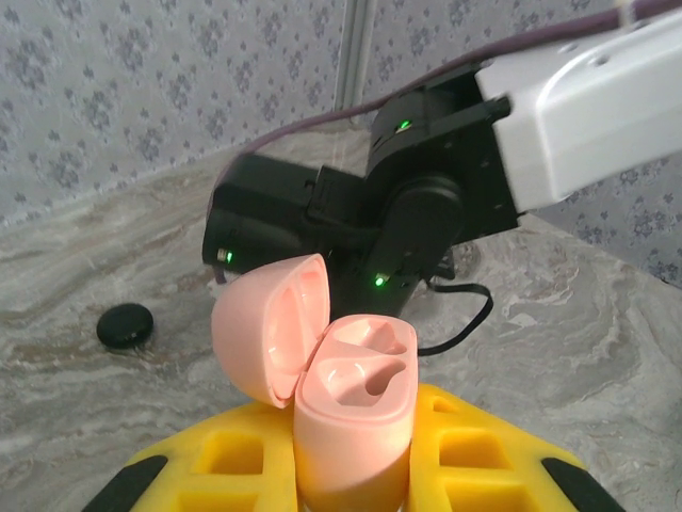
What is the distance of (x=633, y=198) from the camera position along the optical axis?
636mm

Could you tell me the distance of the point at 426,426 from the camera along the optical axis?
7.2 cm

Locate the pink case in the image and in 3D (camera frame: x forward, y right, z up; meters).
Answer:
(357, 374), at (0.075, 0.003, -0.021)

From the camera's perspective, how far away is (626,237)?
26.13 inches

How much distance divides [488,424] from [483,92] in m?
0.134

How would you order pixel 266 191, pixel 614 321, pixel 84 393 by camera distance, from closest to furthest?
pixel 266 191
pixel 84 393
pixel 614 321

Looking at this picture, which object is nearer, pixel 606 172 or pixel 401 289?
pixel 606 172

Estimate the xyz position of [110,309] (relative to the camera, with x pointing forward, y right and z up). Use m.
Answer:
(0.400, -0.220, -0.052)

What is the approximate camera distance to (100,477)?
31.1 cm

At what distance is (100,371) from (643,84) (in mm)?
427

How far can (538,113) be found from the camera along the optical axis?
6.03 inches

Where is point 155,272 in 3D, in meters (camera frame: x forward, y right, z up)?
(0.469, -0.207, -0.018)

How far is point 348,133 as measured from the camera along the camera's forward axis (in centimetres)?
79.8

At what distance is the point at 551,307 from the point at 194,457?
0.533 meters

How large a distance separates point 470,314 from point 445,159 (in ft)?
1.163

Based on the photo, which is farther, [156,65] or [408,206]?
[156,65]

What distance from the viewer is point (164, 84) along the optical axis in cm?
57.1

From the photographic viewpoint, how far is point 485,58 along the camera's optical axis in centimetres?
17.1
